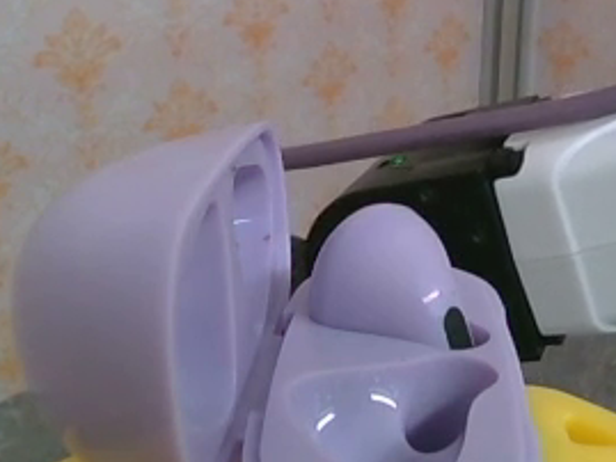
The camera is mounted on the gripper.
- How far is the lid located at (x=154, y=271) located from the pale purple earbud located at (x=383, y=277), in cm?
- 2.8 cm
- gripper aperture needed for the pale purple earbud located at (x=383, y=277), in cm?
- 1.3 cm
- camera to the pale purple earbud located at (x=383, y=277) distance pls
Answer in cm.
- 7.8 cm
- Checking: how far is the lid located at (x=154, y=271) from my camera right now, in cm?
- 5.4 cm
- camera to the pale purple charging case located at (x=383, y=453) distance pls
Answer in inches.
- 2.6 in
